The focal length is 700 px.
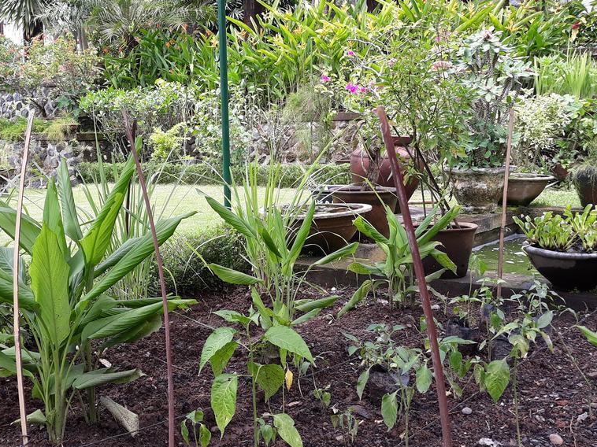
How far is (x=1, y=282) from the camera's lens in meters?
1.59

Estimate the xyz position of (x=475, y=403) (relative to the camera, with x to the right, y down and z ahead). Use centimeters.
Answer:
(51, 52, 206)

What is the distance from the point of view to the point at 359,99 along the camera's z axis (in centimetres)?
430

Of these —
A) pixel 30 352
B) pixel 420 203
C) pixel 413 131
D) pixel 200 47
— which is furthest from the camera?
pixel 200 47

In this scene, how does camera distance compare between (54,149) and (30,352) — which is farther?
(54,149)

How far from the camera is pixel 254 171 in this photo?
2.87 meters

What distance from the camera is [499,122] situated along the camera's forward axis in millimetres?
5616

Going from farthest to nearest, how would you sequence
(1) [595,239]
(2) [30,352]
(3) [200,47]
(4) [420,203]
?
1. (3) [200,47]
2. (4) [420,203]
3. (1) [595,239]
4. (2) [30,352]

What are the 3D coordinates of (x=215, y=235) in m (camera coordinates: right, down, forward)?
(-0.41, 0.06, 3.44)

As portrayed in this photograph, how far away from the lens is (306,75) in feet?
27.2

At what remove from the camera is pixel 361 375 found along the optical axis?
1.81 m

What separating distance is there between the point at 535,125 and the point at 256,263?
380cm

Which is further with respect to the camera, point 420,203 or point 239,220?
point 420,203

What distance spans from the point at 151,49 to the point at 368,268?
28.7 feet

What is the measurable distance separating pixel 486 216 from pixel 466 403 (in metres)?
2.70

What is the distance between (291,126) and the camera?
757 centimetres

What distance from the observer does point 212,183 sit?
24.1 feet

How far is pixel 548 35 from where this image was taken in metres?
8.16

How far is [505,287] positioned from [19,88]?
28.2ft

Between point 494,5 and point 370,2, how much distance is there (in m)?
4.31

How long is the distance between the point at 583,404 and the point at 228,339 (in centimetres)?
111

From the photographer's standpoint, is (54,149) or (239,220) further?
(54,149)

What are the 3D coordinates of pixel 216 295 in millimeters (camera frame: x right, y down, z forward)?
(-380, 334, 3244)
